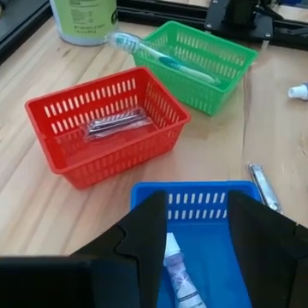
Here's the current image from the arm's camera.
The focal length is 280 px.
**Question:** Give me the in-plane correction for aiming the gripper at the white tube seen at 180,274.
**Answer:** left 0.2 in; down 4.5 in

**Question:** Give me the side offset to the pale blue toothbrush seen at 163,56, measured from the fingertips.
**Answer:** left 1.0 in

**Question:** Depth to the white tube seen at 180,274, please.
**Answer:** 9.0 in

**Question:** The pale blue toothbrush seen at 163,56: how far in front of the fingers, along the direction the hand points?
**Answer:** 12.3 in

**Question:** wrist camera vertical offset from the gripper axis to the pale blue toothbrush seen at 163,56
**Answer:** up 2.2 in

